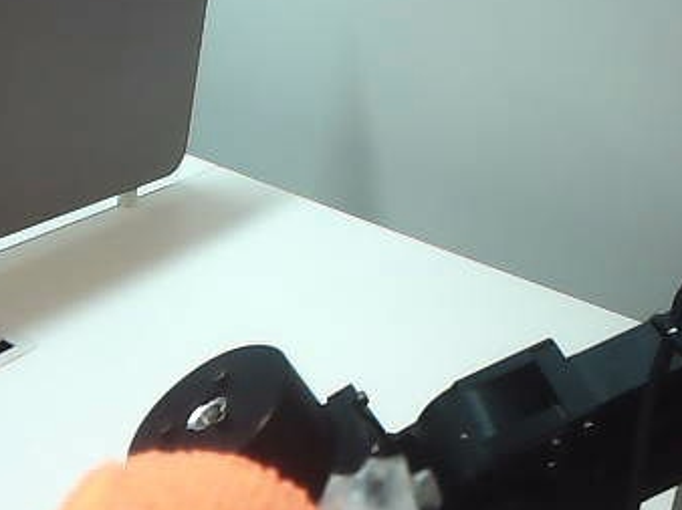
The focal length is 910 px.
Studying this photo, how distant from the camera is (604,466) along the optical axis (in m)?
0.317

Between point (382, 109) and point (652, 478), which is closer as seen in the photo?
point (652, 478)

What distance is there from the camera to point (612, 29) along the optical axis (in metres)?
1.189

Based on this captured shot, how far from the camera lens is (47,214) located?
1.001m

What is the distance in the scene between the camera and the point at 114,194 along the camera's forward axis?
1.090 metres

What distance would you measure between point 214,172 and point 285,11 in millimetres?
303

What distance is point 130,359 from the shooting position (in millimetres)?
848

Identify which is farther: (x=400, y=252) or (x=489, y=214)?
(x=489, y=214)

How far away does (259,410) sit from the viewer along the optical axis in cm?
29.5

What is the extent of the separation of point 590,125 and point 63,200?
69.9 cm

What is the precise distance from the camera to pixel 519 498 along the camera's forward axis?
31.5 cm

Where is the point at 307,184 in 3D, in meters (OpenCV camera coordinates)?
(-0.055, -0.117, 1.508)

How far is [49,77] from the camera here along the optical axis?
917 millimetres

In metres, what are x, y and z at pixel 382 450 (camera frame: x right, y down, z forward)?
(0.015, 0.068, 0.326)

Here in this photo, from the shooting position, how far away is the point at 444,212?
1406 mm

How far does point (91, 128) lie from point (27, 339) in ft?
0.867

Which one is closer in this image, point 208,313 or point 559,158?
point 208,313

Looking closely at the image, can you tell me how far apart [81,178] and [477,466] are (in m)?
0.799

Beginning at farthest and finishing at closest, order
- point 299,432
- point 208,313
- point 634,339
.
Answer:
point 208,313
point 634,339
point 299,432

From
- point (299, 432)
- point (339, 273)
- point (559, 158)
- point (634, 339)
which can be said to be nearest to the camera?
point (299, 432)

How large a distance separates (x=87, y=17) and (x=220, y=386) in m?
0.706

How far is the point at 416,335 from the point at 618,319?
28.5 centimetres

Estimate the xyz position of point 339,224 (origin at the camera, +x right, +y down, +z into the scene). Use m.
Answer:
(-0.001, -0.040, 1.201)
